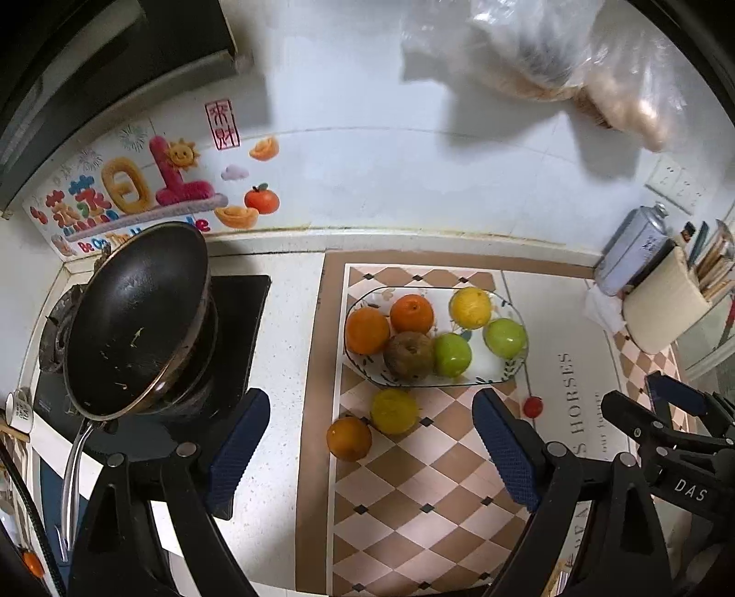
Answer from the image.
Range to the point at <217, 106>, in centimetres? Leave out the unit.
26.5
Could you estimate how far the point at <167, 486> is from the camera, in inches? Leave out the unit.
2.0
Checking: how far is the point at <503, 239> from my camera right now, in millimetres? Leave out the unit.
480
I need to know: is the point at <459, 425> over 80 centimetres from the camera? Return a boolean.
False
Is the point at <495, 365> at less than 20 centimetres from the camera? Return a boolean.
False
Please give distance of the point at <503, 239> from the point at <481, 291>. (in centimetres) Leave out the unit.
17.2
